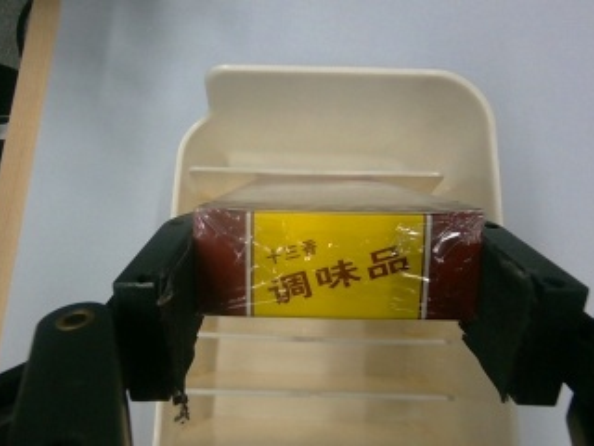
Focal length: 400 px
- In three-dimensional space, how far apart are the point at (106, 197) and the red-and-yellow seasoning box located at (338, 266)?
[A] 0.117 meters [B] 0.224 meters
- B
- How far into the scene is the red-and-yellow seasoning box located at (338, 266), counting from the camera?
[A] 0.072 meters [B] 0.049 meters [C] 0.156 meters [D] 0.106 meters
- A
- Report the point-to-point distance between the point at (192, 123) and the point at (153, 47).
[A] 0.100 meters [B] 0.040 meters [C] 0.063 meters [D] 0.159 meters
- C
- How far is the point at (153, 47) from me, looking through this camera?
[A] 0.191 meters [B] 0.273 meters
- B
